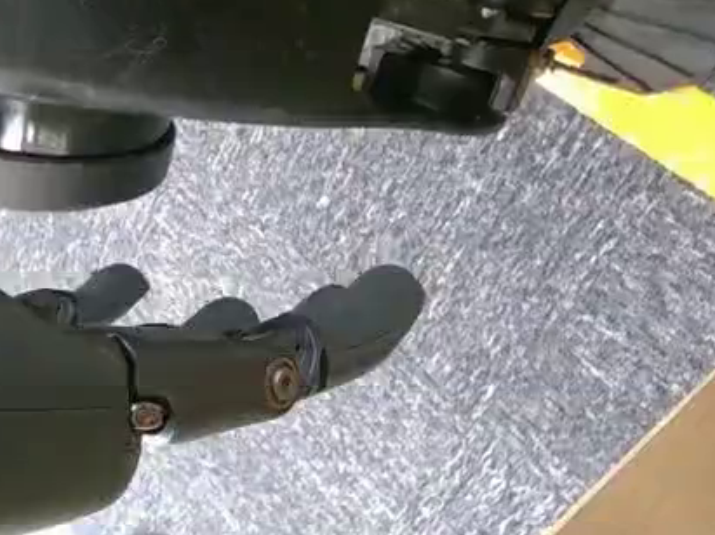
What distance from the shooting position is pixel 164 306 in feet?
3.944

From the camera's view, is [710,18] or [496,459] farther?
[496,459]

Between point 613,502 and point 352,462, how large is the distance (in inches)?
32.48

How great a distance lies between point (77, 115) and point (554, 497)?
750 millimetres

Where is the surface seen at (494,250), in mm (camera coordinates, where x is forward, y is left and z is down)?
(832, -138, -18)

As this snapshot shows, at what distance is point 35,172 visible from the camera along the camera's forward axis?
0.776 ft

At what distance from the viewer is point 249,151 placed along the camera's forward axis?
3.300 ft

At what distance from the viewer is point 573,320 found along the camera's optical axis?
0.800 meters

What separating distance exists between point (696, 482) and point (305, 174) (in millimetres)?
742

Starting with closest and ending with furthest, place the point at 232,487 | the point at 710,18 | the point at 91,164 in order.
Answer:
1. the point at 91,164
2. the point at 710,18
3. the point at 232,487

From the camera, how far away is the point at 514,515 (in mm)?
898

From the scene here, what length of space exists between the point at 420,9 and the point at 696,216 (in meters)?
0.515

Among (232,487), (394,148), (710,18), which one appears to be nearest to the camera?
(710,18)

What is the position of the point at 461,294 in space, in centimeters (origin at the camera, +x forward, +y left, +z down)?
(86.9, -10.9, 2.9)

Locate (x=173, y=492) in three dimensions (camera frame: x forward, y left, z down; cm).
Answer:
(131.0, 32.6, 39.8)

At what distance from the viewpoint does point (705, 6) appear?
2.133 feet

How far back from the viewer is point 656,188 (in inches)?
28.42

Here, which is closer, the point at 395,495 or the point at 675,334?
the point at 675,334

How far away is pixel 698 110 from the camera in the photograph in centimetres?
68.5

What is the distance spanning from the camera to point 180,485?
129.5cm

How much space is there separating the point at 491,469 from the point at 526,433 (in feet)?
0.227

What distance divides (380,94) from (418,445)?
717mm

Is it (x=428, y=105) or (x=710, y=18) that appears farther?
(x=710, y=18)
